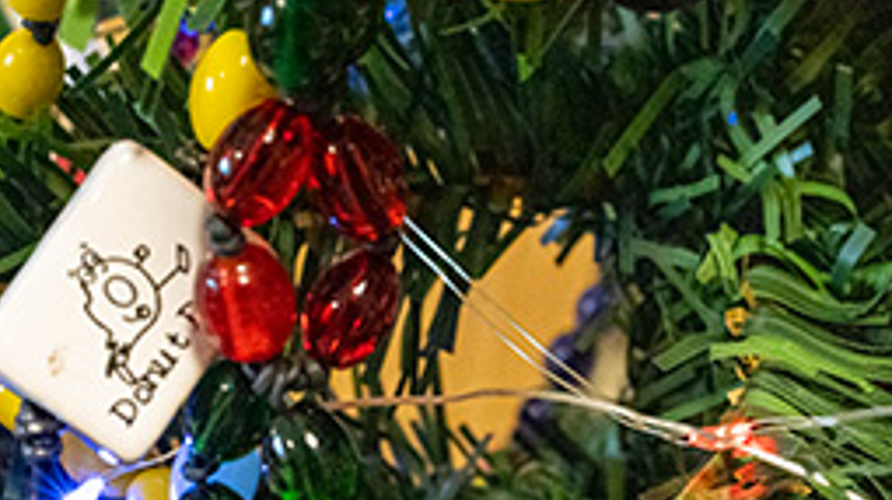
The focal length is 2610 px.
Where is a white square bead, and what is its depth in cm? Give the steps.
Location: (110, 305)
Opposite edges: (78, 431), (148, 155)
Size in pixels = sqrt((148 - 78)^2 + (431 - 155)^2) = 285 px
Actual size ≈ 2.4 cm
Depth = focal length * actual size / size in pixels = 2610 * 2.4 / 285 = 22.0 cm
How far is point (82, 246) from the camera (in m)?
0.215
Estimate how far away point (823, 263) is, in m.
0.226
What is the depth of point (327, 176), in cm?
20.8
